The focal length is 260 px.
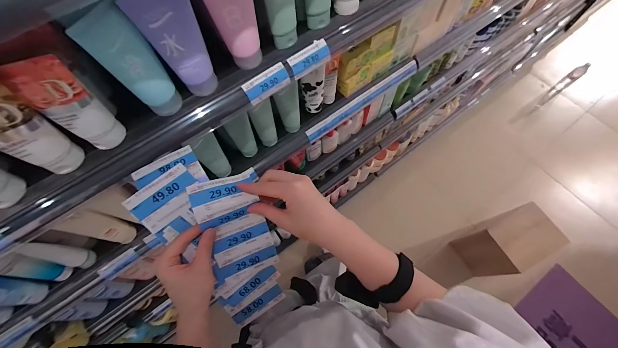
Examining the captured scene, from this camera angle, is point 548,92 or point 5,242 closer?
point 5,242

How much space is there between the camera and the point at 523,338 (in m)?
0.243

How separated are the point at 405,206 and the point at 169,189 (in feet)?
5.078

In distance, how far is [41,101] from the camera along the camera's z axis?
31.0 centimetres

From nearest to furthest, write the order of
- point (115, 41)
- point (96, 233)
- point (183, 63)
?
point (115, 41), point (183, 63), point (96, 233)

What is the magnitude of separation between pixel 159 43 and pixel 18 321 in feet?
2.075

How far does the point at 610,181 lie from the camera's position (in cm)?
153.9

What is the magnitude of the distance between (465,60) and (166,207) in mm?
1250

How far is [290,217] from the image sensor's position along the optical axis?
0.313 metres

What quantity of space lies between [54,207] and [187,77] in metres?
0.266

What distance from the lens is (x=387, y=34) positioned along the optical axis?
634mm

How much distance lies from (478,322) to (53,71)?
0.499 m

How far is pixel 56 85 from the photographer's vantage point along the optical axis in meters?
0.302

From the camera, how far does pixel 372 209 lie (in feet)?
5.318

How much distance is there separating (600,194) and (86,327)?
2.470m

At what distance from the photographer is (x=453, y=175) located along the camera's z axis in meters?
1.648

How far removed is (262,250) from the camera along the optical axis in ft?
1.255

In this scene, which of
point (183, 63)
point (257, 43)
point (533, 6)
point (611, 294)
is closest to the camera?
point (183, 63)

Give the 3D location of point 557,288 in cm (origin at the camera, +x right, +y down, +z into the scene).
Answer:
(120.2, 55.3, 127.4)

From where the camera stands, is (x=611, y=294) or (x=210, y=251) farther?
(x=611, y=294)

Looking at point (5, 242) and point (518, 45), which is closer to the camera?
point (5, 242)

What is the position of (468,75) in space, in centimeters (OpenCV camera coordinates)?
(80.3, -49.7, 132.5)

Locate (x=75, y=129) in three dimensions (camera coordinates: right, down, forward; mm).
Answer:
(-306, -59, 346)
